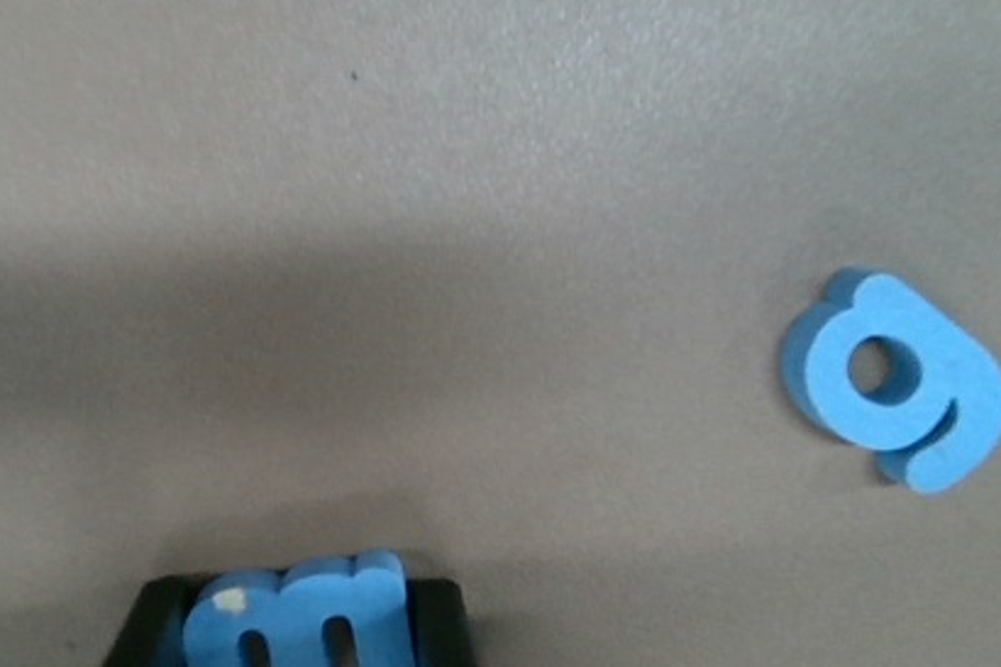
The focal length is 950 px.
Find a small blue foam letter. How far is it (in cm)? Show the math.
Position in the image: (936, 416)
Edges: (810, 311), (985, 455)
Apparent size = sqrt((985 - 810)**2 + (455 - 311)**2) = 227 px
Physical size ~ 3.4 cm
Distance from the camera = focal length * physical size / apparent size = 950 * 3.4 / 227 = 14.2 cm
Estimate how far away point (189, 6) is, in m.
0.14
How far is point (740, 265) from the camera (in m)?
0.15
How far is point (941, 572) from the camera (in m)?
0.15
